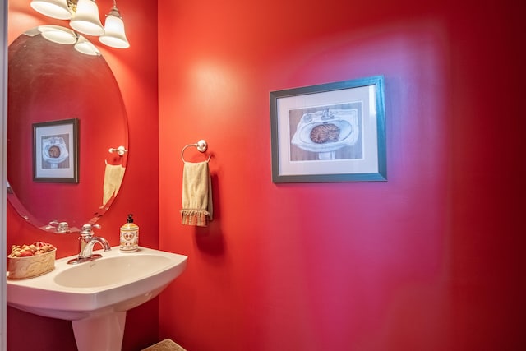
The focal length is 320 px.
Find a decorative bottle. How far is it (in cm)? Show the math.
Location: (129, 236)
Opposite edges: (128, 251), (131, 214)
Span in pixels = √((131 − 128)² + (251 − 214)²) = 37 px
Real span ≈ 18.4 cm
Depth = focal length × real span / span in pixels = 320 × 18.4 / 37 = 159.1 cm
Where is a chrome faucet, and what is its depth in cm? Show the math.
Location: (89, 245)
Opposite edges: (80, 262), (99, 224)
Span in pixels = √((99 − 80)² + (262 − 224)²) = 42 px
Real span ≈ 18.5 cm
Depth = focal length × real span / span in pixels = 320 × 18.5 / 42 = 141.0 cm
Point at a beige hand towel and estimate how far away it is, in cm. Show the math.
Location: (196, 194)
Opposite edges: (196, 163), (197, 225)
Span in pixels = √((197 − 196)² + (225 − 163)²) = 62 px
Real span ≈ 31.3 cm
Depth = focal length × real span / span in pixels = 320 × 31.3 / 62 = 161.5 cm
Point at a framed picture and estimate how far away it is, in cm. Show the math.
Location: (329, 132)
Opposite edges: (271, 145), (385, 120)
Span in pixels = √((385 − 271)² + (145 − 120)²) = 117 px
Real span ≈ 50.6 cm
Depth = focal length × real span / span in pixels = 320 × 50.6 / 117 = 138.4 cm
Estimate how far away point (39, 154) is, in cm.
133.8
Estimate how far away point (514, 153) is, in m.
1.169
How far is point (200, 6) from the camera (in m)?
1.716
